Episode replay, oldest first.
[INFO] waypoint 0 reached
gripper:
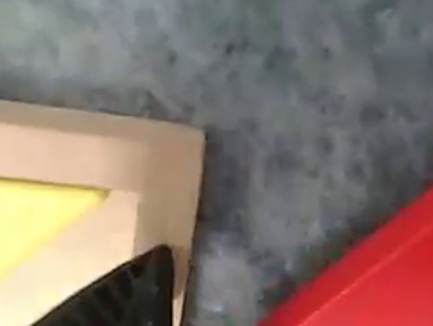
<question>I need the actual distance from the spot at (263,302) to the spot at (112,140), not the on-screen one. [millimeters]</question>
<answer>About 45 millimeters.</answer>
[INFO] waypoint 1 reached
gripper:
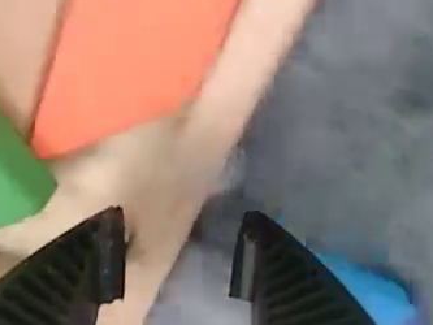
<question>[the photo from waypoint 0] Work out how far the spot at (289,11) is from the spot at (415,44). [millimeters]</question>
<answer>About 20 millimeters.</answer>
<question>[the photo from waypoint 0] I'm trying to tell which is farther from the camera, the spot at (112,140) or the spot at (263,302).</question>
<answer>The spot at (263,302).</answer>
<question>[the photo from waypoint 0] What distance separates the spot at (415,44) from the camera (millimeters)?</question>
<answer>About 109 millimeters.</answer>
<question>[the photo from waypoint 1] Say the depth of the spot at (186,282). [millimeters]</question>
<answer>About 136 millimeters.</answer>
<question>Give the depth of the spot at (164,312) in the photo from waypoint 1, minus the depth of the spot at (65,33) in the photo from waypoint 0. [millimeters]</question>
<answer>30 millimeters.</answer>
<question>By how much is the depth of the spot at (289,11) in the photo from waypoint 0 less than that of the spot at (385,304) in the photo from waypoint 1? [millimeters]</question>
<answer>25 millimeters.</answer>
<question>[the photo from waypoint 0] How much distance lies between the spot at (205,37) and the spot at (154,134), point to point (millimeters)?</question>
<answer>About 17 millimeters.</answer>
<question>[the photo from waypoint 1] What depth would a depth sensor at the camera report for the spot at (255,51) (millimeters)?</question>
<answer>About 103 millimeters.</answer>
